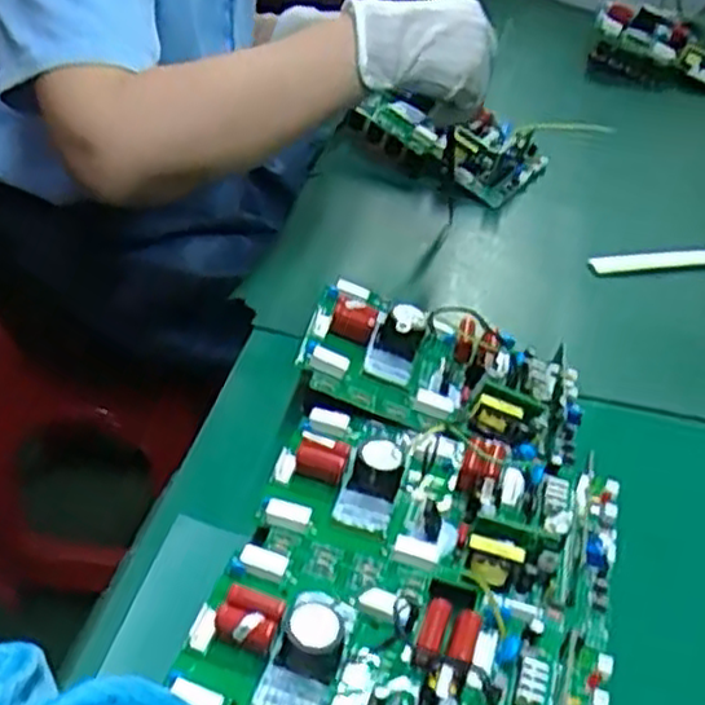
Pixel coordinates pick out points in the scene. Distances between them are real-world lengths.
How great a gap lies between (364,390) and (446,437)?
5.5cm

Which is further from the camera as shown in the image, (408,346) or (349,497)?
(408,346)

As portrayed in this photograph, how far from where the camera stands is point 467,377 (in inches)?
21.77

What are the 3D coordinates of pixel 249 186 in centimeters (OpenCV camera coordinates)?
(-11.8, -18.7, 98.7)

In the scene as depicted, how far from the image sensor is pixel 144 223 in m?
0.83

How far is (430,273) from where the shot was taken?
28.31 inches

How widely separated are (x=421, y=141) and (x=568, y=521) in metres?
0.50

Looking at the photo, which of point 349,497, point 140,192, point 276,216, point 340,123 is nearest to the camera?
point 349,497

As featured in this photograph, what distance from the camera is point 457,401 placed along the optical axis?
1.727 ft

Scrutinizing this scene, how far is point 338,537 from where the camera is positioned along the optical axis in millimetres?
435

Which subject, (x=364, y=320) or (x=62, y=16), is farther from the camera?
(x=62, y=16)

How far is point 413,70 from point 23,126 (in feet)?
1.21

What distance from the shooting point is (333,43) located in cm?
62.8

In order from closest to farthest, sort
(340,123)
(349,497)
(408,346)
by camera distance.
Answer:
(349,497), (408,346), (340,123)

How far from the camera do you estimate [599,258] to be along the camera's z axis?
72.8 centimetres

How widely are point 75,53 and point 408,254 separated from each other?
302 mm

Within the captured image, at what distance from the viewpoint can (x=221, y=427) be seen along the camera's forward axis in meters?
0.55

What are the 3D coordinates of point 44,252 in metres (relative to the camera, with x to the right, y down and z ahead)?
(-0.306, -0.099, 0.843)

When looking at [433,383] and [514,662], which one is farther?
[433,383]

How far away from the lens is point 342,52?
620 millimetres

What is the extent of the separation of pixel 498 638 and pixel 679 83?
0.94 m

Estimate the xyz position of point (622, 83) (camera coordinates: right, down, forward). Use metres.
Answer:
(0.343, -0.342, 1.165)

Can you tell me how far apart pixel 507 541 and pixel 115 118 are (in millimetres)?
389
